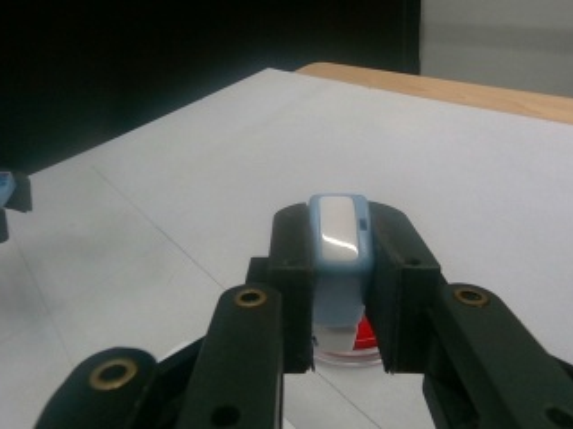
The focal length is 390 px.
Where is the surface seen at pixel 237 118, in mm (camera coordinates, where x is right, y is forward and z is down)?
(-57, 456, -112)

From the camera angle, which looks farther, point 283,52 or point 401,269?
point 283,52

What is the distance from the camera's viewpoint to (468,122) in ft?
1.143

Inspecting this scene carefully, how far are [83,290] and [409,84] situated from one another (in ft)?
1.396

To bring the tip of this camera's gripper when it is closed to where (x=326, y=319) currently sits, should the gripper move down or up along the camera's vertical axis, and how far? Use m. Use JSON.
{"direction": "down", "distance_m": 0.018}

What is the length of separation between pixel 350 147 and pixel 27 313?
0.917 ft

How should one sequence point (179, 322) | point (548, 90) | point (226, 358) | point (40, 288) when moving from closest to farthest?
point (226, 358) < point (179, 322) < point (40, 288) < point (548, 90)

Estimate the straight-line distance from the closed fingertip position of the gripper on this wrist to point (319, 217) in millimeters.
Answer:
22

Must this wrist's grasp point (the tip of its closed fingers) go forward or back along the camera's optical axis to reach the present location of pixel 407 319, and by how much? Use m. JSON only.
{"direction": "back", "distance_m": 0.037}

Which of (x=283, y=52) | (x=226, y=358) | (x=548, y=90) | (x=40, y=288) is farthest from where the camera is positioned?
(x=548, y=90)

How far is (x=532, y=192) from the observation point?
10.16 inches

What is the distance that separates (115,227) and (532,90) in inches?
64.40

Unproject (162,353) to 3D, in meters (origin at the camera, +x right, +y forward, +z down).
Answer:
(-0.069, 0.218, 0.077)

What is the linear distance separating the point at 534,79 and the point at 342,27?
2.855 feet

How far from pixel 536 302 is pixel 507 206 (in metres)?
0.080

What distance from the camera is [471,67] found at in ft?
5.097

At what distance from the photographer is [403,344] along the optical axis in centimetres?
7.6

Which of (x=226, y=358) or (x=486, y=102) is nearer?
(x=226, y=358)

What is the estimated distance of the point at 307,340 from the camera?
0.254ft

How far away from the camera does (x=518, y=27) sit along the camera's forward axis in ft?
4.490

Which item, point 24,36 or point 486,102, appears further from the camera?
point 24,36

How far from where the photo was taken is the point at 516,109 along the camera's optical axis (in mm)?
386

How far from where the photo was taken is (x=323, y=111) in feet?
1.397

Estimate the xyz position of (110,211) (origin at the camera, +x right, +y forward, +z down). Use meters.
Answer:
(-0.155, 0.348, -0.002)

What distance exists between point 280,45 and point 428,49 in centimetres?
105.2

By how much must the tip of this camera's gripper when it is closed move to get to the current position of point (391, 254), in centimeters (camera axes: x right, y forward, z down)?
(0.8, -3.5, 0.0)

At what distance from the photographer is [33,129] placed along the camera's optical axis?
20.53 inches
